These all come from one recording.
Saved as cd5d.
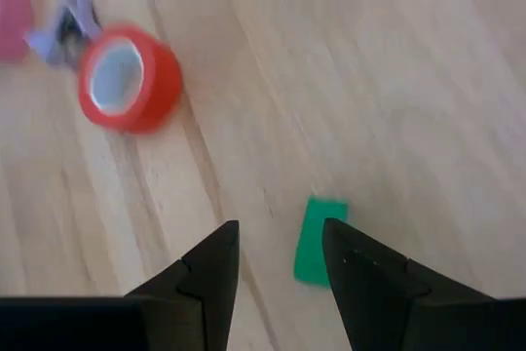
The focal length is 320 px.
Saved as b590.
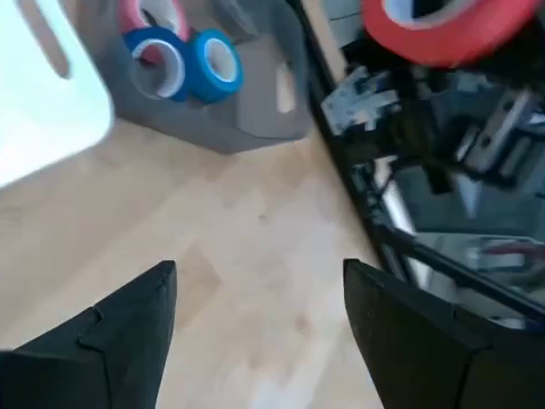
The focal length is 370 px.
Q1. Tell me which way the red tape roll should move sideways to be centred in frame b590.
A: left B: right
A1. A

